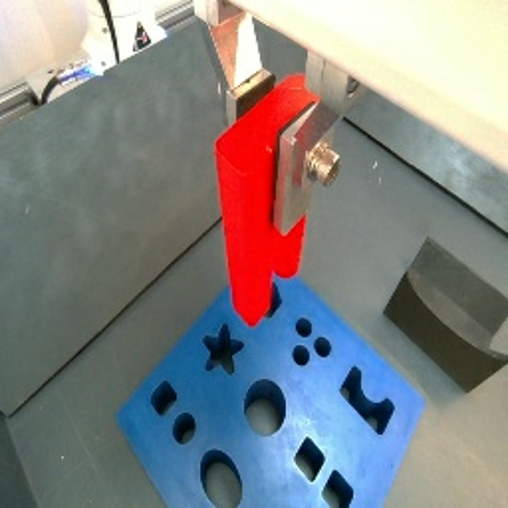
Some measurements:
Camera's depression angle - 53 deg
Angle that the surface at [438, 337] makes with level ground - 90 deg
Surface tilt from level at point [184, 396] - 1 deg
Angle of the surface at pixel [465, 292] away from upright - 42 deg
